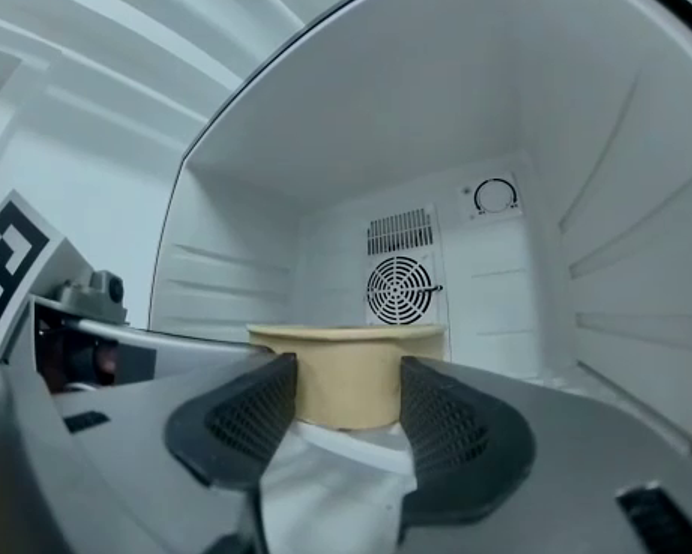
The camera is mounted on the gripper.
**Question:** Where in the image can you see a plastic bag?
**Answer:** no plastic bag visible

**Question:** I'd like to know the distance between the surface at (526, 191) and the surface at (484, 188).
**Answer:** 46 millimeters

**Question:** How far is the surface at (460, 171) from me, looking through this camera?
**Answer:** 231 millimeters

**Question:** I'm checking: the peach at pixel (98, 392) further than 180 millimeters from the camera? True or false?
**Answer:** no peach in this image

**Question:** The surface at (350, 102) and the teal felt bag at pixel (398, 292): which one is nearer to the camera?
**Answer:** teal felt bag not found

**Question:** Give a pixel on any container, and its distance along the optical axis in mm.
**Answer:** (349, 377), 111 millimeters

